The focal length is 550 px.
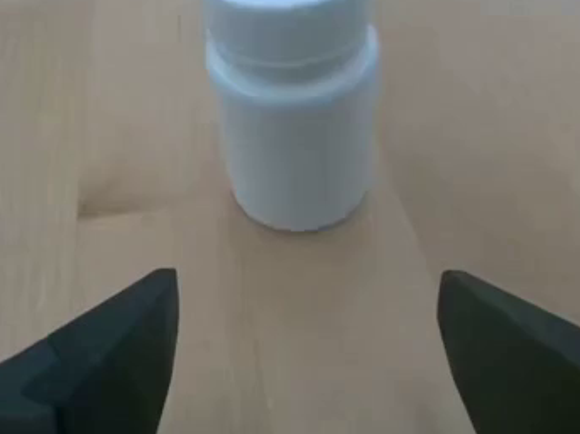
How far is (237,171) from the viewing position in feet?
0.48

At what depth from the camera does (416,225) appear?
157 millimetres

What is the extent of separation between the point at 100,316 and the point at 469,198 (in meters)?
0.12

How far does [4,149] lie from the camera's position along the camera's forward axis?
0.616 ft

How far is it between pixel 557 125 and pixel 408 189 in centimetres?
5.4

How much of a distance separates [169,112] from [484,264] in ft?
0.38

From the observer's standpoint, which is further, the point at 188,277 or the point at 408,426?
the point at 188,277

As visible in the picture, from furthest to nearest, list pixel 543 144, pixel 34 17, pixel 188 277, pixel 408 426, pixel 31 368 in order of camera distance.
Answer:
pixel 34 17 → pixel 543 144 → pixel 188 277 → pixel 408 426 → pixel 31 368

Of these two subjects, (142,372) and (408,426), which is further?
(408,426)

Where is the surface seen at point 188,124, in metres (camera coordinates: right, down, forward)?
(-0.035, -0.032, 0.189)

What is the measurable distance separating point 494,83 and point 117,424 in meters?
0.17

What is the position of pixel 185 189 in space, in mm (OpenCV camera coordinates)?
(-33, -8, 171)

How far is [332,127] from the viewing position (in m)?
0.13

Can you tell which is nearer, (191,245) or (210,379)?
(210,379)

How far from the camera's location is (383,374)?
131 mm

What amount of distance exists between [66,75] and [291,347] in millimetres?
145

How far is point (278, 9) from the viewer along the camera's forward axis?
0.11m

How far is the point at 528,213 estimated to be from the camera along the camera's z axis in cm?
15.7

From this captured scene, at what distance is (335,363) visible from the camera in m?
0.13

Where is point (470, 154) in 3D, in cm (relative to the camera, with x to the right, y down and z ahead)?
(5.5, -1.9, 17.2)

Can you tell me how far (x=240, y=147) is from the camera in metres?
0.14

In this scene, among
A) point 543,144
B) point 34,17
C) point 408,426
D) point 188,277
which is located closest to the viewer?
point 408,426
